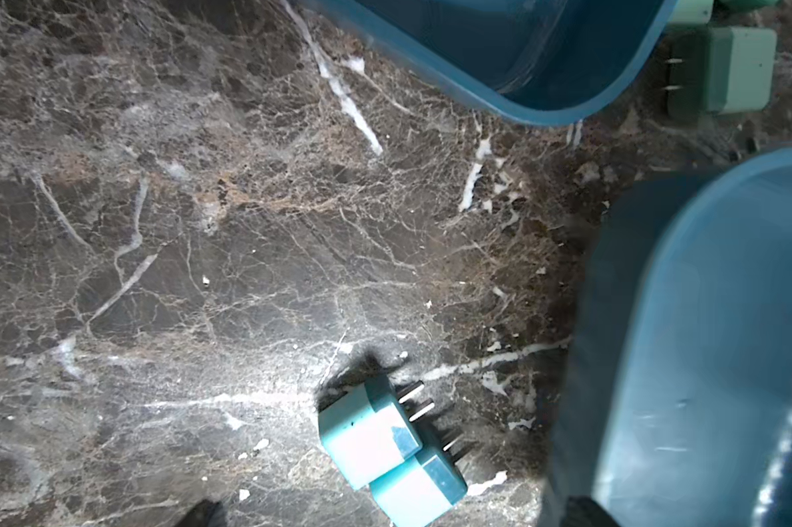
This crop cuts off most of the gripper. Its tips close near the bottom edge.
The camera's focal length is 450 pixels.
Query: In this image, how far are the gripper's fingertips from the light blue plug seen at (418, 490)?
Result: The fingertips are 167 millimetres from the light blue plug seen at (418, 490).
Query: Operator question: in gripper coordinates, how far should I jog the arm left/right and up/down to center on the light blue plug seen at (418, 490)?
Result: The in-plane displacement from the gripper axis to the light blue plug seen at (418, 490) amounts to 16 millimetres right and 127 millimetres down.
